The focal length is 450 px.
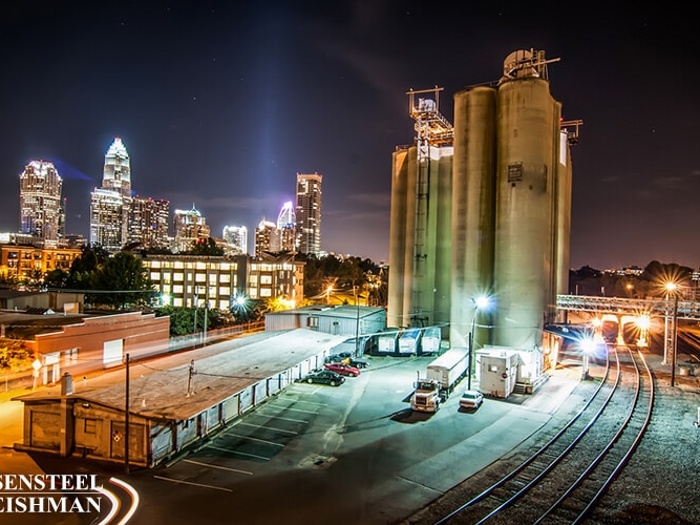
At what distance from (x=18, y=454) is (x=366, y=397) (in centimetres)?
1845

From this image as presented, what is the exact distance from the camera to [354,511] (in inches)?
603

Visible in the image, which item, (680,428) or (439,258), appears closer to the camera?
(680,428)

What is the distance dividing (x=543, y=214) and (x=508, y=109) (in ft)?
34.2

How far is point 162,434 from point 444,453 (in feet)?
40.9

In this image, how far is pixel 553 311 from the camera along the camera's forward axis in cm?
4726

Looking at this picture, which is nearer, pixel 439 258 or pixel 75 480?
pixel 75 480

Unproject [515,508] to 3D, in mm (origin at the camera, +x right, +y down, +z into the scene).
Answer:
(5798, 8587, 15386)

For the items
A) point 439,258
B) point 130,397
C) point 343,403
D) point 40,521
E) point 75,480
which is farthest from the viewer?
point 439,258

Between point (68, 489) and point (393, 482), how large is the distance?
40.3 ft

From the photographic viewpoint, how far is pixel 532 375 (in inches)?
1239

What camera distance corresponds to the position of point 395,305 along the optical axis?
5716 cm

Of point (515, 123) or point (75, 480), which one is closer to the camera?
point (75, 480)

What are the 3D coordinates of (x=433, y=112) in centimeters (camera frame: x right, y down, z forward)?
(1025, -1818, 5390)

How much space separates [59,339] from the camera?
33.4 meters

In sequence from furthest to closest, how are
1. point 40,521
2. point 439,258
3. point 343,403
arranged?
point 439,258, point 343,403, point 40,521

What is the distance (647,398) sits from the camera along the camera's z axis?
2948 cm

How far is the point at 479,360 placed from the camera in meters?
31.5

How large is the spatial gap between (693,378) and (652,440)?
746 inches

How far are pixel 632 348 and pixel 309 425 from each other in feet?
147

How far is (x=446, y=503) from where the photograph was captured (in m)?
15.8

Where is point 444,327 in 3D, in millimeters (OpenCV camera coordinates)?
(11394, 7752, 53242)

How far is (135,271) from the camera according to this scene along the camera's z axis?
6763 cm
